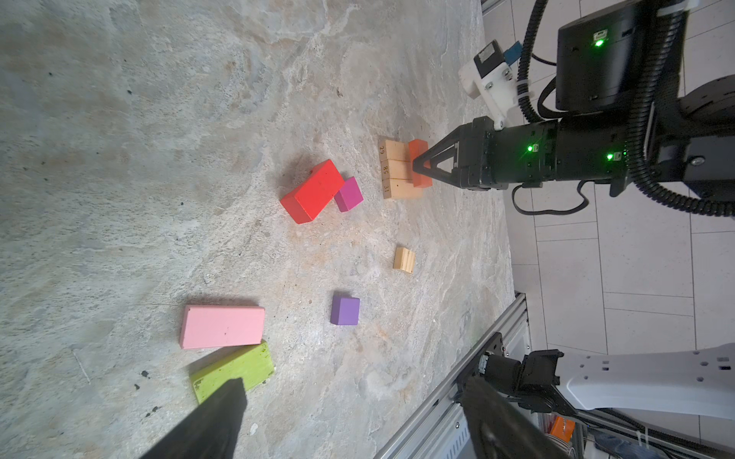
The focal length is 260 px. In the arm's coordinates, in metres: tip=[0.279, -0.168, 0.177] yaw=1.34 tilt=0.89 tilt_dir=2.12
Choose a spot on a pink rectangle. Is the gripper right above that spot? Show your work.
Pink rectangle: pixel (215, 326)
Spot straight below the gripper: (226, 329)
Gap right in the image ≈ -0.008 m
Gap up in the image ≈ 0.004 m
Image right, in the arm's axes = (cos(yaw), sin(yaw)) = (cos(1.34), sin(1.34)) = (0.229, 0.973)
Image up, in the arm's axes = (-sin(yaw), cos(yaw)) = (-0.973, 0.229)
Move = gap right · image right + gap up · image up = -0.008 · (0.229, 0.973) + 0.004 · (-0.973, 0.229) = (-0.006, -0.007) m
New position = tip + move = (0.279, -0.168) + (-0.006, -0.007) = (0.273, -0.175) m
Distance to move = √((-0.006)² + (-0.007)²) = 0.009 m
Lined up (within 0.02 m)? 0.009 < 0.02, so yes
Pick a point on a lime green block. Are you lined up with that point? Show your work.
Lime green block: pixel (249, 364)
Spot straight below the gripper: (226, 329)
Gap right in the image ≈ 0.019 m
Gap up in the image ≈ -0.029 m
Image right, in the arm's axes = (cos(yaw), sin(yaw)) = (cos(1.34), sin(1.34)) = (0.229, 0.973)
Image up, in the arm's axes = (-sin(yaw), cos(yaw)) = (-0.973, 0.229)
Move = gap right · image right + gap up · image up = 0.019 · (0.229, 0.973) + (-0.029) · (-0.973, 0.229) = (0.033, 0.012) m
New position = tip + move = (0.279, -0.168) + (0.033, 0.012) = (0.312, -0.156) m
Distance to move = √(0.033² + 0.012²) = 0.035 m
Lined up (within 0.02 m)? 0.035 ≥ 0.02, so no
